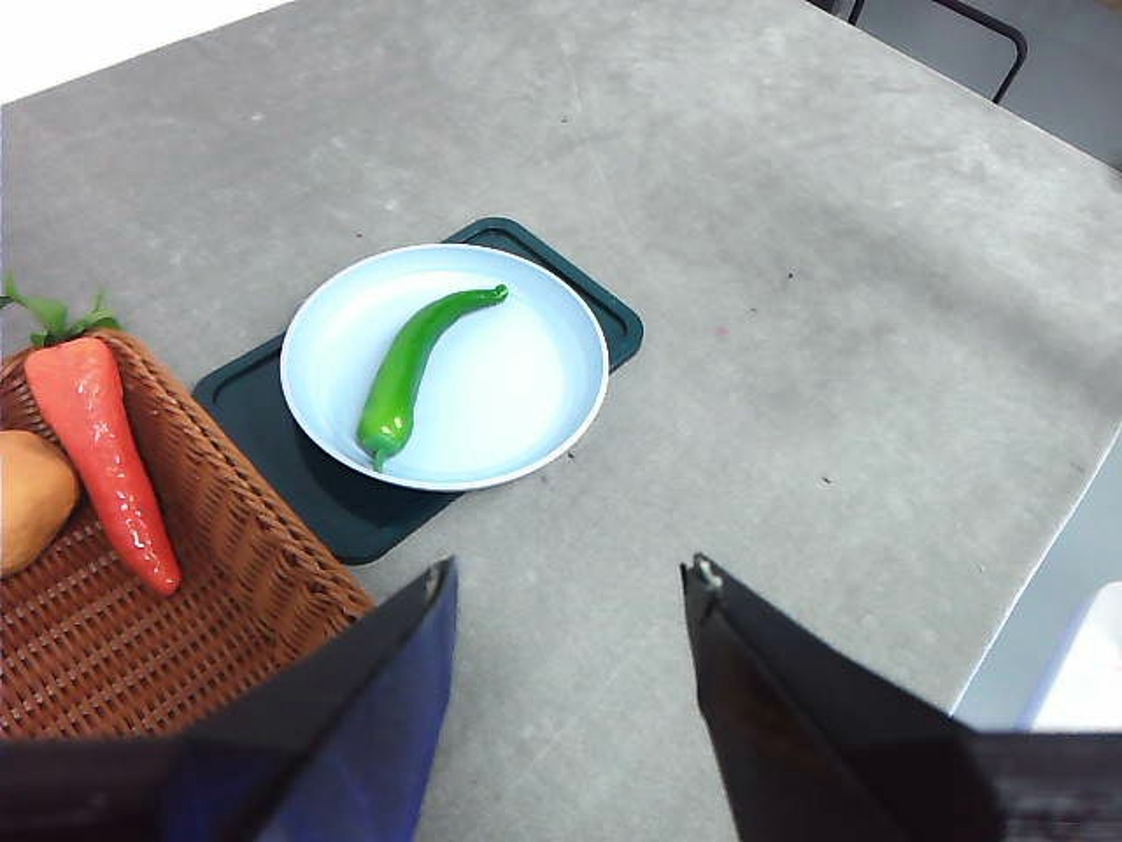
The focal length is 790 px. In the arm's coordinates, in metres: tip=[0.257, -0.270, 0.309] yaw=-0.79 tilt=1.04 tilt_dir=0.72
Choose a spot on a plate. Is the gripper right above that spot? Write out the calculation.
Plate: at (535, 376)
Spot straight below the gripper: below the picture
Offset right in the picture ≈ 0.001 m
Offset up in the picture ≈ 0.291 m
Picture right, in the arm's axes = (cos(yaw), sin(yaw)) = (cos(-0.79), sin(-0.79)) = (0.704, -0.710)
Picture up, in the arm's axes = (-sin(yaw), cos(yaw)) = (0.710, 0.704)
Move = offset right × picture right + offset up × picture up = 0.001 × (0.704, -0.710) + 0.291 × (0.710, 0.704) = (0.207, 0.204) m
New position = tip + move = (0.257, -0.270) + (0.207, 0.204) = (0.464, -0.066) m
Distance to move = √(0.207² + 0.204²) = 0.291 m
Lined up (within 0.02 m)? 0.291 ≥ 0.02, so no
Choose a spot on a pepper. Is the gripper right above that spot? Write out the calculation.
Pepper: at (414, 365)
Spot straight below the gripper: below the picture
Offset right in the picture ≈ -0.074 m
Offset up in the picture ≈ 0.270 m
Picture right, in the arm's axes = (cos(yaw), sin(yaw)) = (cos(-0.79), sin(-0.79)) = (0.704, -0.710)
Picture up, in the arm's axes = (-sin(yaw), cos(yaw)) = (0.710, 0.704)
Move = offset right × picture right + offset up × picture up = -0.074 × (0.704, -0.710) + 0.270 × (0.710, 0.704) = (0.140, 0.243) m
New position = tip + move = (0.257, -0.270) + (0.140, 0.243) = (0.397, -0.027) m
Distance to move = √(0.140² + 0.243²) = 0.280 m
Lined up (within 0.02 m)? 0.280 ≥ 0.02, so no
